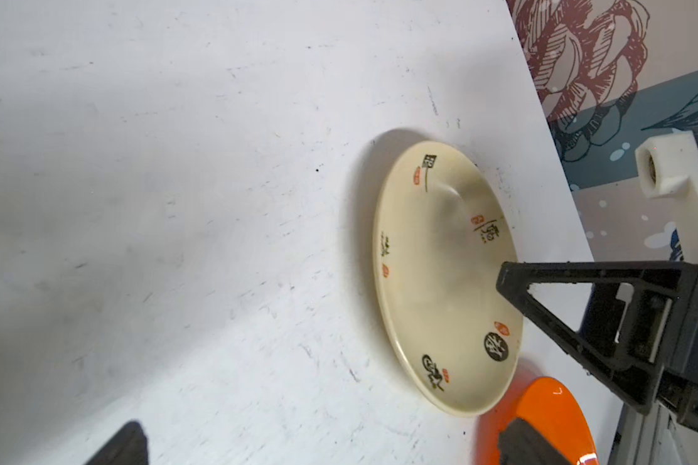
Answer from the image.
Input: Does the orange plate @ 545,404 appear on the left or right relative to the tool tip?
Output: From what I can see, right.
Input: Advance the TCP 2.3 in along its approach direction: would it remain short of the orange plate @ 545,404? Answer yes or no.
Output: Yes
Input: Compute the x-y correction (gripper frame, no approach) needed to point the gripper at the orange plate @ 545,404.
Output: Move 6.0 in to the right and 6.4 in down.
